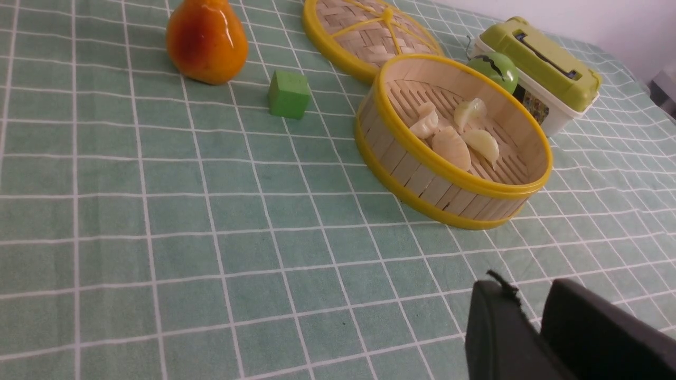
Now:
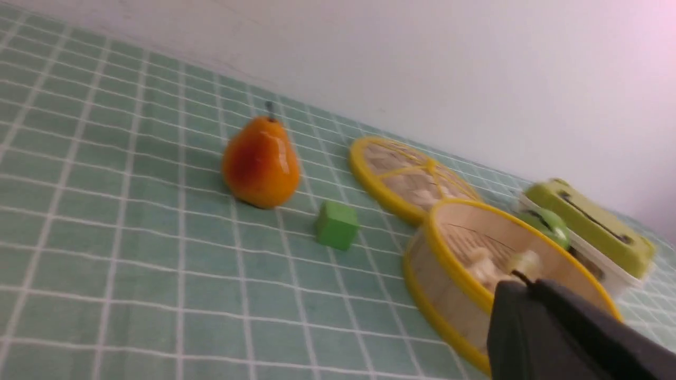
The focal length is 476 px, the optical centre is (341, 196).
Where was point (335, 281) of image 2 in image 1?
[289, 150]
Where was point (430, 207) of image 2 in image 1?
[383, 64]
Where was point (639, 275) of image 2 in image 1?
[580, 109]
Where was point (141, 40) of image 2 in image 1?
out of view
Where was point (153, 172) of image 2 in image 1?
[97, 59]
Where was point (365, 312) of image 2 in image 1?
[318, 176]
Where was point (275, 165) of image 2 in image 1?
[220, 40]
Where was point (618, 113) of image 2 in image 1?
out of view
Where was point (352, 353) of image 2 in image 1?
[306, 214]
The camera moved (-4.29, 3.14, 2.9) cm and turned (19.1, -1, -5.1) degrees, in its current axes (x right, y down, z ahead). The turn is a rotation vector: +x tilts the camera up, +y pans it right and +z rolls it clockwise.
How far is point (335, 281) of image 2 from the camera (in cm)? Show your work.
Match in image 1: (289, 150)
Lens distortion: small
Corrected for the turn = (289, 150) rotated by (-19.1, 1, 5.1) degrees = (294, 306)
Shift in x = 294 − 335 = -41 px
Pixels from centre = 294 − 341 = -47 px
Depth = (focal length × move right − pixels from centre × move ahead) / shift = (476 × (-4.29) − (-47) × 2.9) / (-41) = (-2042.04 − (-136.3)) / (-41) = -1905.74 / (-41) = 46.5 cm
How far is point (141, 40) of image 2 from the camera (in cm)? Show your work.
Match in image 1: out of view, so can't triangulate
Depth by eye ≈ 68.8 cm
